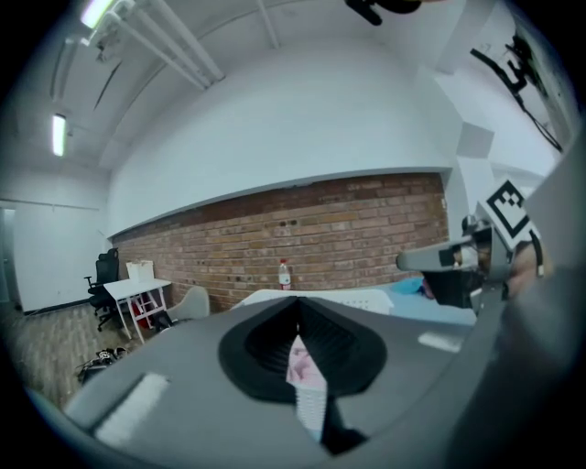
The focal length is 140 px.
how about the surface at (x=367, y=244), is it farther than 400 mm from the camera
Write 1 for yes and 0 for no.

1

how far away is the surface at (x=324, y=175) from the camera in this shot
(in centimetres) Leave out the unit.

71.2

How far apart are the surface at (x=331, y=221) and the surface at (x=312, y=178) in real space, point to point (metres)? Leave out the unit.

0.279

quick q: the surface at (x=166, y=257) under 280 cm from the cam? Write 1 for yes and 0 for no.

1

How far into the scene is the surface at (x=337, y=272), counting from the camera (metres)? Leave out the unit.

0.806

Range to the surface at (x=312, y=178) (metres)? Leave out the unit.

0.738

